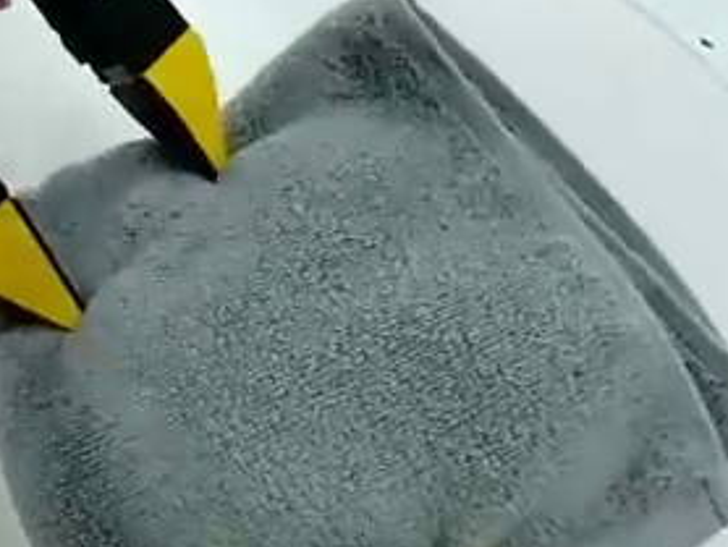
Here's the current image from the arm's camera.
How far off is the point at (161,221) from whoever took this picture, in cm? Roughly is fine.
15
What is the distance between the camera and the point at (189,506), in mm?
114
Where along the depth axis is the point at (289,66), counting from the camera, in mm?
161
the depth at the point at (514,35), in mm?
239
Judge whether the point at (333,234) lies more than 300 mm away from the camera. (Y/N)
N
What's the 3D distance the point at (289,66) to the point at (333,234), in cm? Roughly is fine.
6
